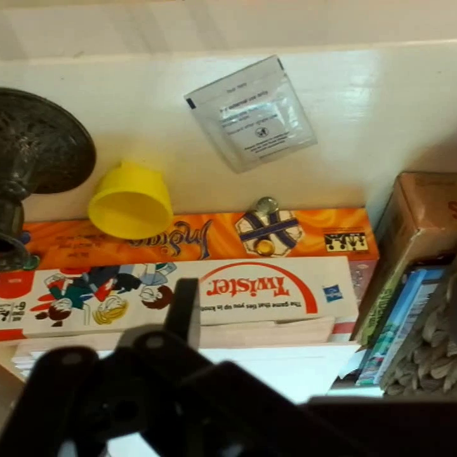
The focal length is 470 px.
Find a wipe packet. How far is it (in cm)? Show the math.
Pixel: (246, 108)
Edges: (210, 137), (297, 97)
Apparent size = √((297 - 210)² + (137 - 97)²) = 96 px
Physical size ≈ 6.3 cm
Distance = focal length · physical size / apparent size = 470 · 6.3 / 96 = 30.8 cm
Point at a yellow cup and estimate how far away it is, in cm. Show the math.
Pixel: (131, 214)
Edges: (96, 190), (173, 216)
Apparent size = √((173 - 96)² + (216 - 190)²) = 81 px
Physical size ≈ 5.6 cm
Distance = focal length · physical size / apparent size = 470 · 5.6 / 81 = 32.5 cm
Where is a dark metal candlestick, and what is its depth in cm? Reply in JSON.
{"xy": [18, 138], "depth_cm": 29.3}
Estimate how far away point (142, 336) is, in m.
0.116
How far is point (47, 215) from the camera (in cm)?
37.3
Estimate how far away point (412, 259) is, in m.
0.363
